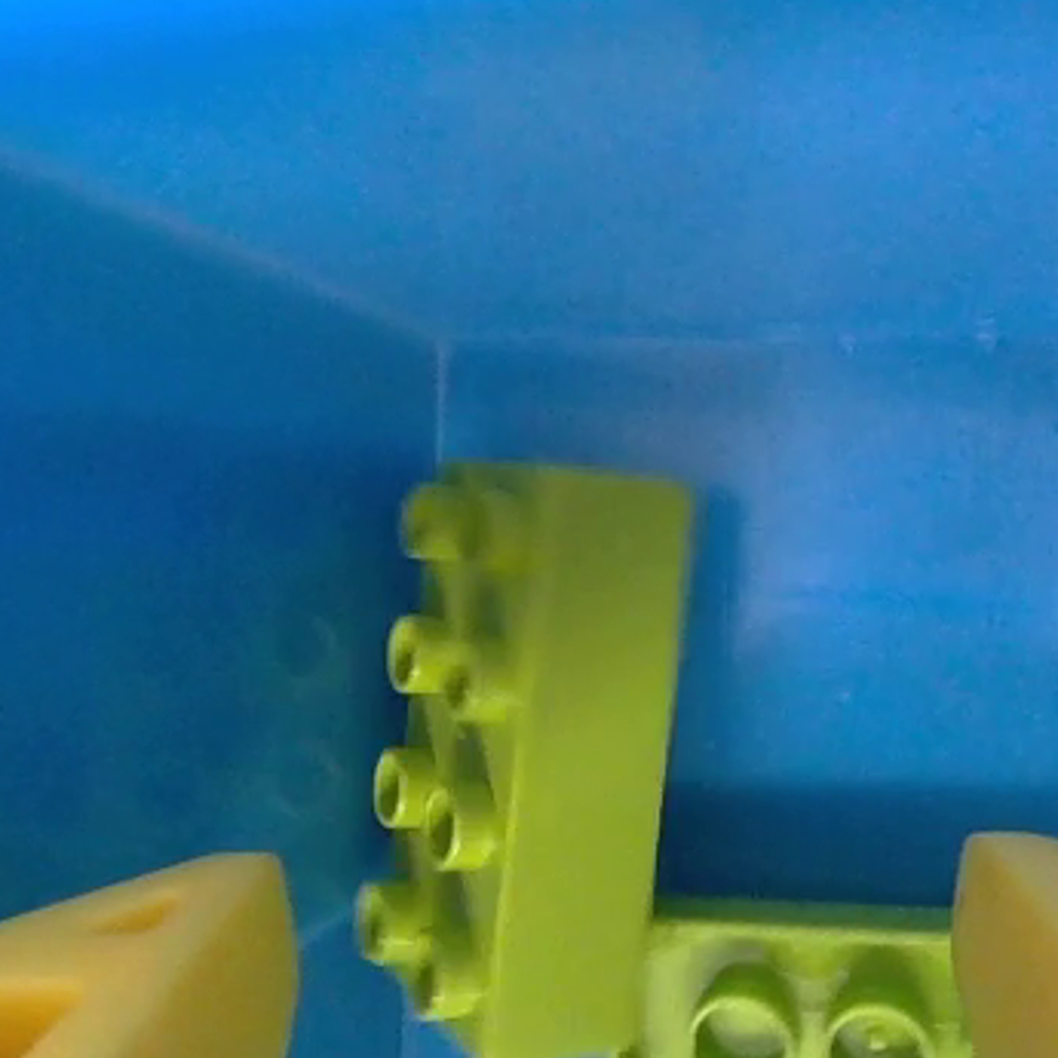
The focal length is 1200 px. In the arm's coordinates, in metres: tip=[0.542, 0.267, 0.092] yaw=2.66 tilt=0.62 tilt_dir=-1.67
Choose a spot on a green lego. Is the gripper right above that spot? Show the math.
Green lego: at (544, 752)
Spot straight below the gripper: (745, 779)
Gap right in the picture ≈ -0.016 m
Gap up in the picture ≈ 0.007 m
Picture right, in the arm's axes = (cos(yaw), sin(yaw)) = (cos(2.66), sin(2.66)) = (-0.886, 0.463)
Picture up, in the arm's axes = (-sin(yaw), cos(yaw)) = (-0.463, -0.886)
Move = gap right · picture right + gap up · picture up = -0.016 · (-0.886, 0.463) + 0.007 · (-0.463, -0.886) = (0.011, -0.014) m
New position = tip + move = (0.542, 0.267) + (0.011, -0.014) = (0.553, 0.253) m
Length of the move = √(0.011² + (-0.014)²) = 0.018 m
Lined up (within 0.02 m)? 0.018 < 0.02, so yes
